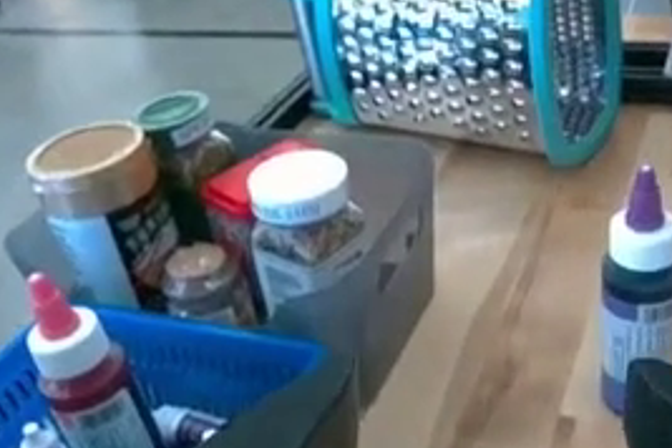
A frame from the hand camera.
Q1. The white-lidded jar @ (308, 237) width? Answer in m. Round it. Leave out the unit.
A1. 0.05

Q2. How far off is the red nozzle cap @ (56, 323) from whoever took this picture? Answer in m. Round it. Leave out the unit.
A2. 0.31

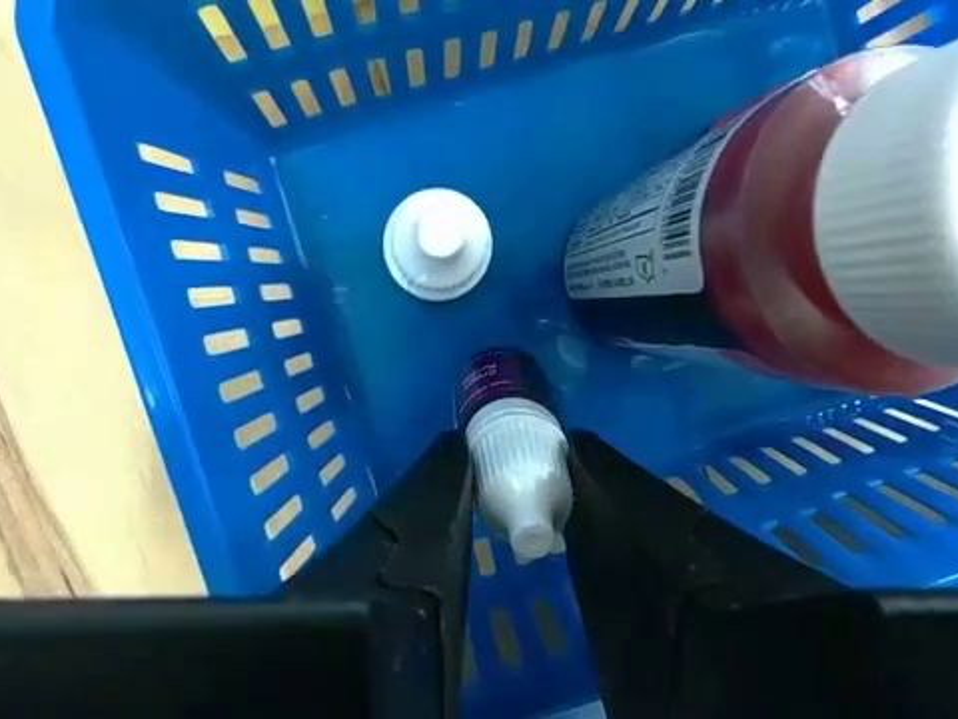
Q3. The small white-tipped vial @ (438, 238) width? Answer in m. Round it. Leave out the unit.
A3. 0.02

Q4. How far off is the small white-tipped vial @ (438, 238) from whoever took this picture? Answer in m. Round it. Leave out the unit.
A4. 0.13

